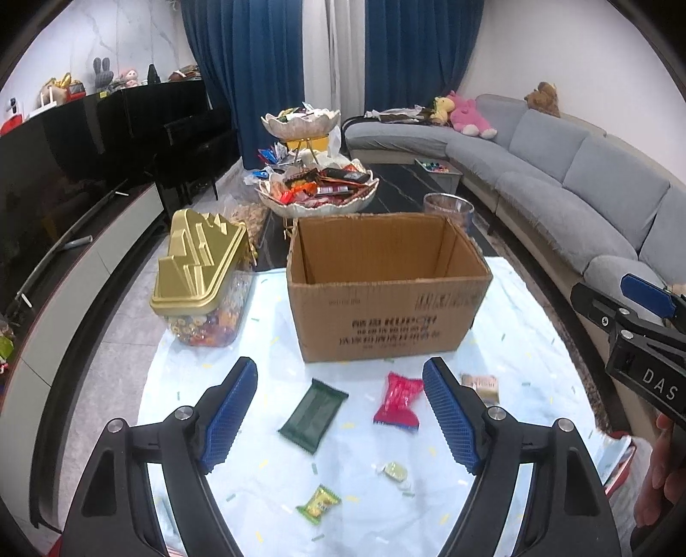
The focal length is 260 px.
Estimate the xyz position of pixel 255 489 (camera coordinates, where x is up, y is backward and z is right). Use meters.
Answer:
(-0.231, -0.232, -0.098)

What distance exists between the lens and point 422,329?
0.317 meters

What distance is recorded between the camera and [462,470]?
238 millimetres

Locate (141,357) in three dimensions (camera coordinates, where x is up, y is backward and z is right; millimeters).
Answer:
(-268, -821, -800)

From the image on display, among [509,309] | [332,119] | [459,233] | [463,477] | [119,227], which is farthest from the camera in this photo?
[119,227]

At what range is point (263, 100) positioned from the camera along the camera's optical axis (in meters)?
1.905

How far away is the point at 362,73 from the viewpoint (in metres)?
1.883

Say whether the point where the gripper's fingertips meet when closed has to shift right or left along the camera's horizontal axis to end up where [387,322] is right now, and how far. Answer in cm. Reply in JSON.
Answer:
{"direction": "right", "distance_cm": 5.6}

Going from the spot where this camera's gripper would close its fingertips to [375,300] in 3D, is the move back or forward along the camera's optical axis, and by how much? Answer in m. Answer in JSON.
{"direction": "forward", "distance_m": 0.145}

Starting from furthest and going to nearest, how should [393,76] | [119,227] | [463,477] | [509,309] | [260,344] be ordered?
1. [393,76]
2. [119,227]
3. [509,309]
4. [260,344]
5. [463,477]

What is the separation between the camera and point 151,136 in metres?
1.081

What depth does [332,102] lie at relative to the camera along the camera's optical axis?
2.008 metres

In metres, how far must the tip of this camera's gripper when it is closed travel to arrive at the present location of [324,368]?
0.238

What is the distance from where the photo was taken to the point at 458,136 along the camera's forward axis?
164.9 cm

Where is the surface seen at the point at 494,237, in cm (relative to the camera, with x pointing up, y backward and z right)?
(31.4, -132.1, 89.4)

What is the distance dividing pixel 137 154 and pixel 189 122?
1.431ft

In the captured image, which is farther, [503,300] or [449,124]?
[449,124]

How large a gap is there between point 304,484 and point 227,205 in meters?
0.524

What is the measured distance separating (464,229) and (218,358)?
464 millimetres

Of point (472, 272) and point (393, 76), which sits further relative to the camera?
point (393, 76)

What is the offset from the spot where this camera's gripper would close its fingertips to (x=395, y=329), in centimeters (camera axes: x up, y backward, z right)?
(-1.2, -18.2, 6.8)

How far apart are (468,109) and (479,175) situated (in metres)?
1.139

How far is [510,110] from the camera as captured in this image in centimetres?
149.9

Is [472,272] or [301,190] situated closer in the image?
[472,272]

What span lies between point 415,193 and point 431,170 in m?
1.019

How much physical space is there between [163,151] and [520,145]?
2490 millimetres

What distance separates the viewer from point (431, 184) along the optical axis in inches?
33.79
